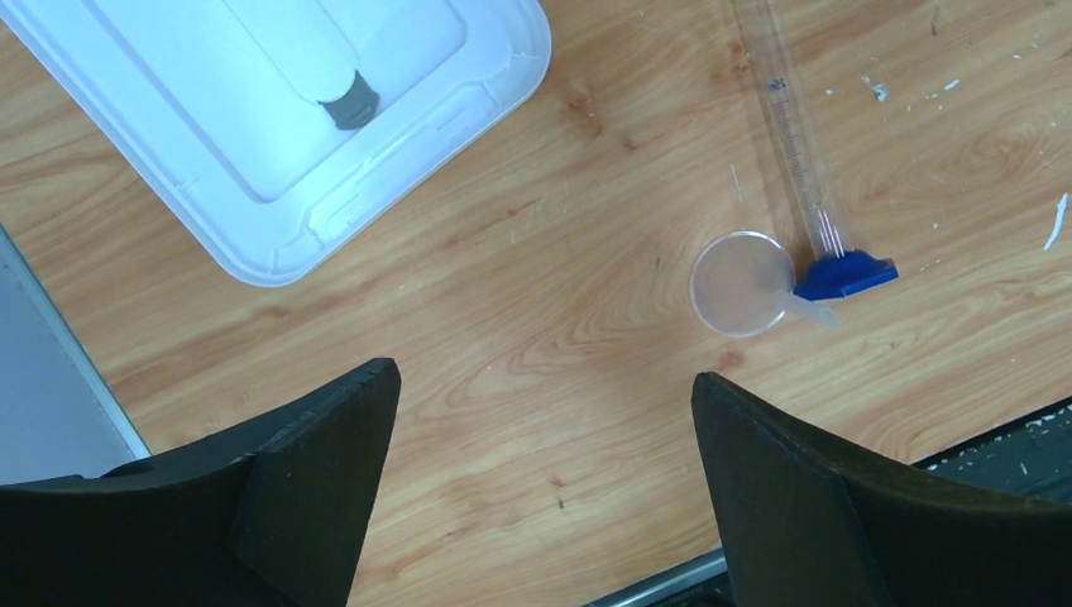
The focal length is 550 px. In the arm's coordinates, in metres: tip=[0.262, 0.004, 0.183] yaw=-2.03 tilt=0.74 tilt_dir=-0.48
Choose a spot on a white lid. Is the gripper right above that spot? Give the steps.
White lid: at (202, 79)
Spot straight below the gripper: (543, 300)
Offset right in the image ~ -0.186 m
Offset up in the image ~ 0.120 m
Image right, in the arm's axes = (cos(yaw), sin(yaw)) = (cos(-2.03), sin(-2.03)) = (-0.443, -0.896)
Image up, in the arm's axes = (-sin(yaw), cos(yaw)) = (0.896, -0.443)
Move = offset right * image right + offset up * image up = -0.186 * (-0.443, -0.896) + 0.120 * (0.896, -0.443) = (0.190, 0.113) m
Goal = tip + move = (0.262, 0.004) + (0.190, 0.113) = (0.452, 0.117) m
Distance to move = sqrt(0.190**2 + 0.113**2) = 0.221 m
Lined up (within 0.02 m)? 0.221 >= 0.02, so no
